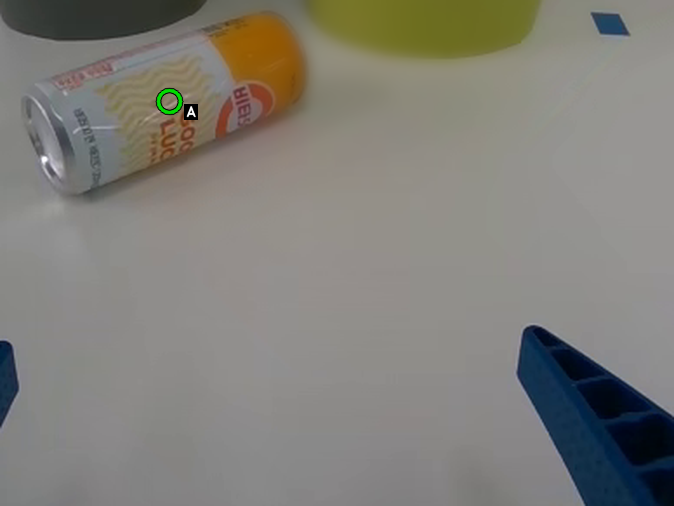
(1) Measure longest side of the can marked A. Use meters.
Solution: ~0.140 m
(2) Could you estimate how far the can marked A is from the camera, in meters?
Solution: ~0.307 m
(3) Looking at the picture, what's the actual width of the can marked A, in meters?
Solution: ~0.054 m
